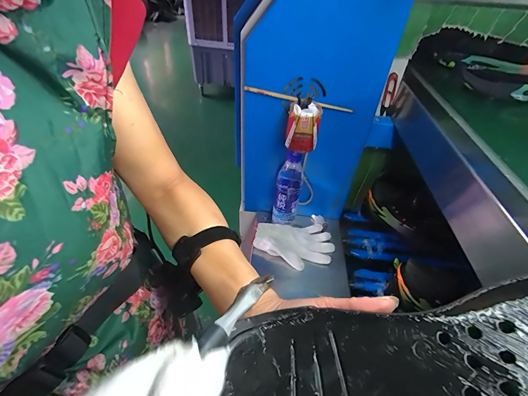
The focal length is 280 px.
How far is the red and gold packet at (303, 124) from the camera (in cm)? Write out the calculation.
Edge pixels: (312, 101), (304, 153)
True span ≈ 10.9 cm
Apparent span = √((312 − 304)² + (153 − 101)²) = 53 px
Depth = focal length × true span ÷ apparent span = 280 × 10.9 ÷ 53 = 57.6 cm
